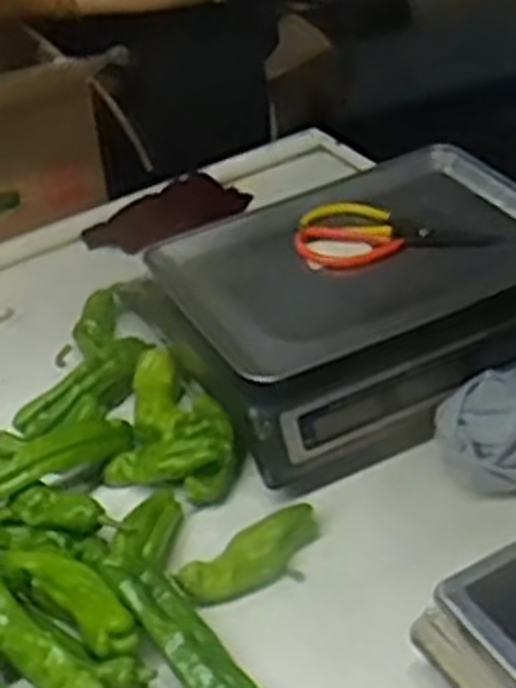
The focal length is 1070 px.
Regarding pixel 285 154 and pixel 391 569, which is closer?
pixel 391 569

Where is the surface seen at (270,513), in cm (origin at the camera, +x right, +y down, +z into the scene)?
(1.0, 13.7, 85.6)

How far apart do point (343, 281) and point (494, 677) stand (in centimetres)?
41.3

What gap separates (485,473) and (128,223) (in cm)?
55.1

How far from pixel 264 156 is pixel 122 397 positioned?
44.0 cm

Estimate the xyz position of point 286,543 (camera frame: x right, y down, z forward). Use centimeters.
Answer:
(2.2, 15.3, 81.1)

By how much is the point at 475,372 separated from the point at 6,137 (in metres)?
0.590

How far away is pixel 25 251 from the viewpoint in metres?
1.191

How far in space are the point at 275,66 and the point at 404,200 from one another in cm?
194.8

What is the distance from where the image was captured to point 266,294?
91.3 centimetres

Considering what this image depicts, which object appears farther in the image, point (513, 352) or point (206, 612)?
point (513, 352)

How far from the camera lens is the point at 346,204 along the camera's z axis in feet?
3.286

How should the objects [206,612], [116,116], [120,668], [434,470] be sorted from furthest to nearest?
[116,116], [434,470], [206,612], [120,668]

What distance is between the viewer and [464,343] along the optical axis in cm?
88.7

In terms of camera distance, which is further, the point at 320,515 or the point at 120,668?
the point at 320,515

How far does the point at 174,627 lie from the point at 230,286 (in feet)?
1.008

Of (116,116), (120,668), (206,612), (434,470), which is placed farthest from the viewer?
(116,116)

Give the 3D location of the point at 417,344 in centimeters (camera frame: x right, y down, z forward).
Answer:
(12.9, 0.1, 86.9)

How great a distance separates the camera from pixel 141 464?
2.904ft

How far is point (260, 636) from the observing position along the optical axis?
0.765 metres

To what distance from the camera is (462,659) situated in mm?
642

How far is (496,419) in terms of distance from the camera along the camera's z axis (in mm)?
827

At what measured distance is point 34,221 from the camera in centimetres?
122.5
